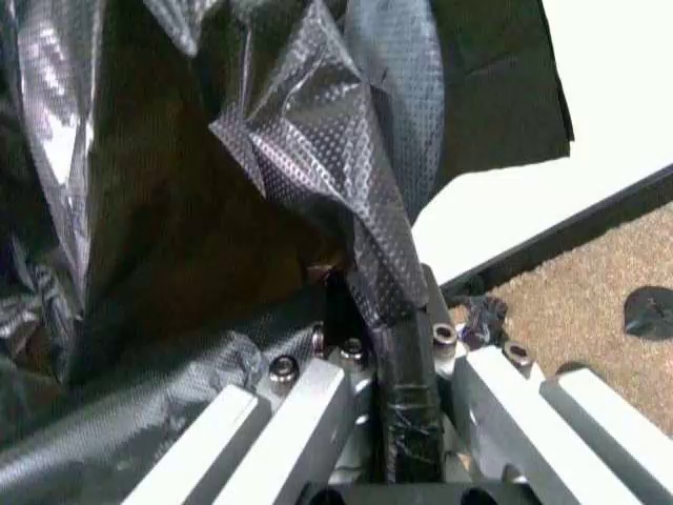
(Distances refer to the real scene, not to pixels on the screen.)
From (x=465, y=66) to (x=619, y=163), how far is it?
29.0cm

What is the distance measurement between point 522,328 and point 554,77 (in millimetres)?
307

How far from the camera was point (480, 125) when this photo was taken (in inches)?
15.91

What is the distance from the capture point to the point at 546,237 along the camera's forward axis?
1.801ft

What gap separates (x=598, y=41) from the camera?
386 millimetres

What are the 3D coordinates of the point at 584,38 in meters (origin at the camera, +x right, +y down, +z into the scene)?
(0.289, -0.187, 0.385)

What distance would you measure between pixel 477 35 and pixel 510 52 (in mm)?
37

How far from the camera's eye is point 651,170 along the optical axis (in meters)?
0.477

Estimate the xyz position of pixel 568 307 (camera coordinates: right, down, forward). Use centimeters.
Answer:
(36.6, 5.9, 52.2)

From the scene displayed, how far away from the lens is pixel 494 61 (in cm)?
35.4

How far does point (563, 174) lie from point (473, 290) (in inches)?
8.07

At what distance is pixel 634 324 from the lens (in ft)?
1.516

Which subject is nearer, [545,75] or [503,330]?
[545,75]

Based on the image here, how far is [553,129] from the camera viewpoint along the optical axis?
0.391m

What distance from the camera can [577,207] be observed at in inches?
20.26

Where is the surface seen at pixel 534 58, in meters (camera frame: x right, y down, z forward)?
(0.208, -0.152, 0.345)

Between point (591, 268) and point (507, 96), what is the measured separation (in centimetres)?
29.8

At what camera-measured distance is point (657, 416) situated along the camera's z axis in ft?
1.330

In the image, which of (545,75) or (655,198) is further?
(655,198)

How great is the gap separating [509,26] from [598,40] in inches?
5.65
